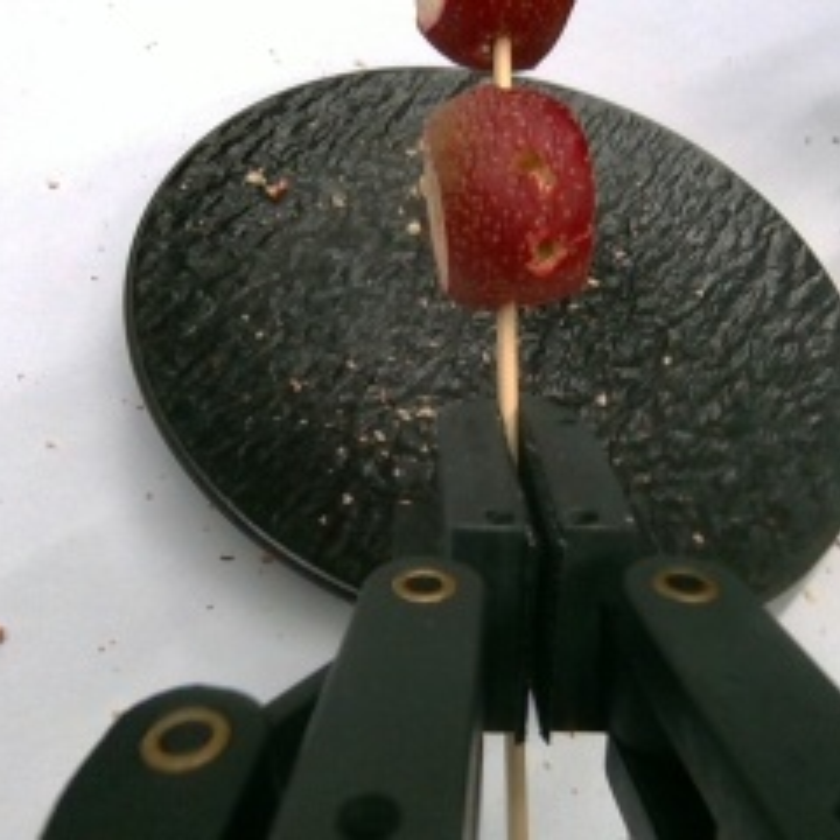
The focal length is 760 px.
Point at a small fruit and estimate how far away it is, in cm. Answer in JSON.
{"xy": [505, 155], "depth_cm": 9.4}
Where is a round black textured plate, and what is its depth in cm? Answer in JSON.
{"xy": [306, 348], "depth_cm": 20.4}
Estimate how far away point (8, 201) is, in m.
0.231
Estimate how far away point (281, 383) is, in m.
0.194
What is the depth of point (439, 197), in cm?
9.9
